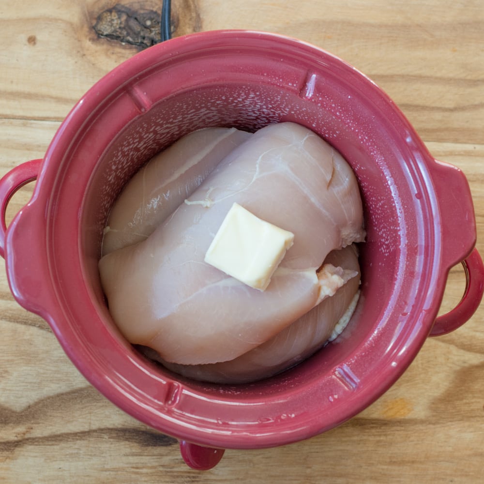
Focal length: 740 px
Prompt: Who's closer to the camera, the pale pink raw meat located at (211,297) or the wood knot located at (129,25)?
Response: the pale pink raw meat

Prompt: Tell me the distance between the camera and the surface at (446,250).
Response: 44.2 cm

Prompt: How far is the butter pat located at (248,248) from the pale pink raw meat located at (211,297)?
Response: 4.3 cm

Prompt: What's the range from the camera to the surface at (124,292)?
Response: 47.3 cm

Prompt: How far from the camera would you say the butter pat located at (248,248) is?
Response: 44.3 cm

